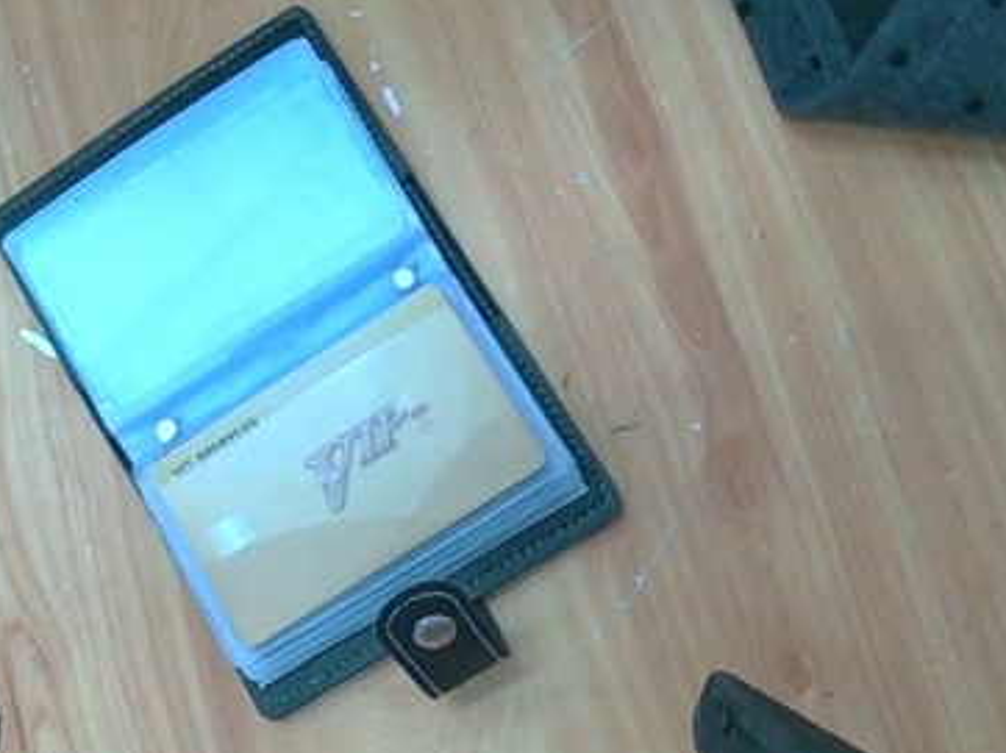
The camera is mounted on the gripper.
* **the tan card located at x=384, y=440 - width:** 0.053 m.
* **the tan card located at x=384, y=440 actual length:** 0.084 m.
* **depth at the tan card located at x=384, y=440:** 0.288 m.
